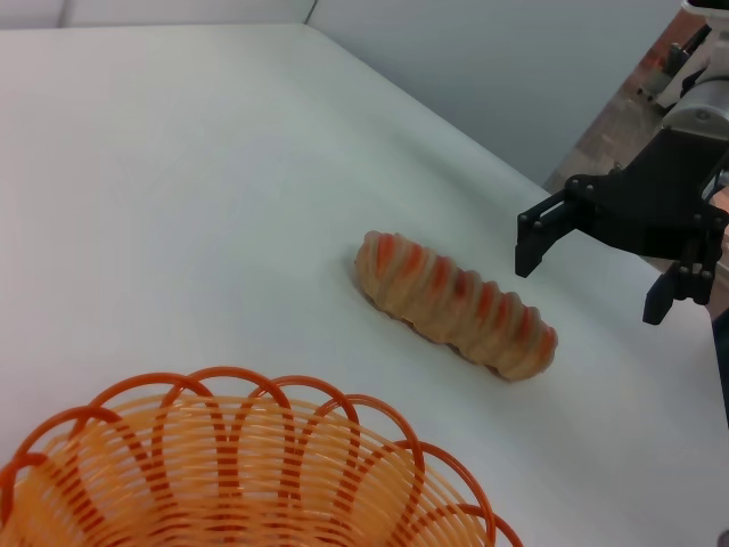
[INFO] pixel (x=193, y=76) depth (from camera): 21.3 inches
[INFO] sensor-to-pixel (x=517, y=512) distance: 13.4 inches
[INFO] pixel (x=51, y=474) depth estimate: 8.1 inches
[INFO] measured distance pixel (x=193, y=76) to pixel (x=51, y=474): 15.7 inches
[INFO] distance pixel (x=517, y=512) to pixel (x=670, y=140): 9.2 inches
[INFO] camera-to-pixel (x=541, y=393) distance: 17.3 inches
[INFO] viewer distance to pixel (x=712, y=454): 19.4 inches
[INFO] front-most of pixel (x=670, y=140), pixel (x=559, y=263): pixel (x=670, y=140)
